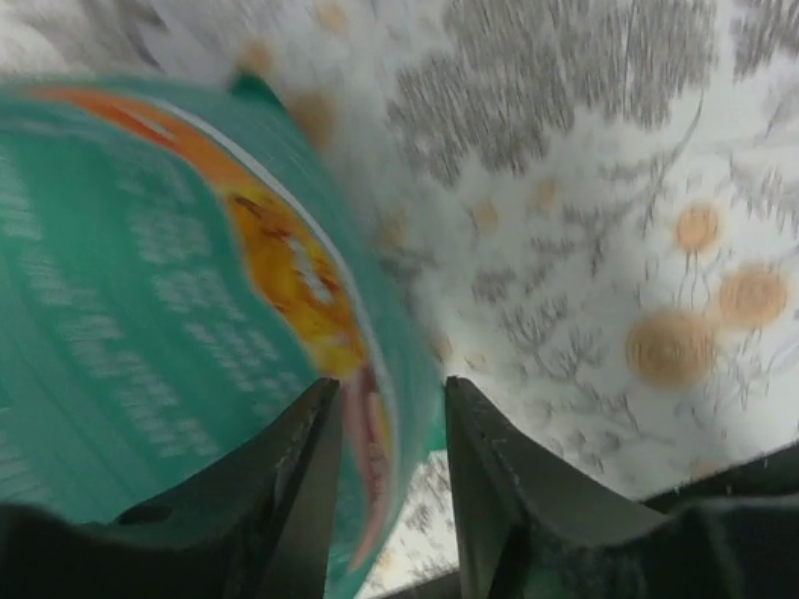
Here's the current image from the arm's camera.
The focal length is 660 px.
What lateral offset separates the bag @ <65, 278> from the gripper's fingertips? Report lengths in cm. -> left by 6.6 cm
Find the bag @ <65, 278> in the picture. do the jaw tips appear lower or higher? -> lower
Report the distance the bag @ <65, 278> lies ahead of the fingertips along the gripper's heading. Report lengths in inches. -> approx. 0.3 in
